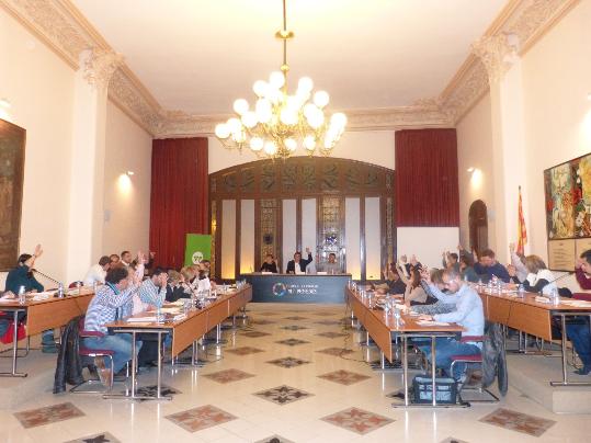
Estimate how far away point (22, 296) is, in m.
4.676
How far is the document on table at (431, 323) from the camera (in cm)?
401.0
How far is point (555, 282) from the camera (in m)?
5.221
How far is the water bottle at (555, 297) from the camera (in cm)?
430.9
